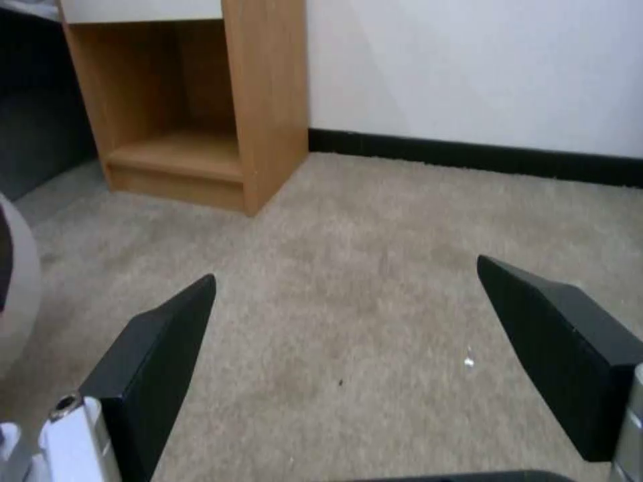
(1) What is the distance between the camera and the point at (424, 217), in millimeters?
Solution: It's about 636 mm away.
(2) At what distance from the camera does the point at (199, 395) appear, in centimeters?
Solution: Approximately 37.1 cm.
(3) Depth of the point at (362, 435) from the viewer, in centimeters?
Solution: About 33.0 cm from the camera.
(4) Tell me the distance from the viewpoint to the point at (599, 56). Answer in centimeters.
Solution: 64.0 cm or so.
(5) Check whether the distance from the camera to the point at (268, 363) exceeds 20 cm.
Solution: Yep
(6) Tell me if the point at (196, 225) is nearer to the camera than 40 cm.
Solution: Nope
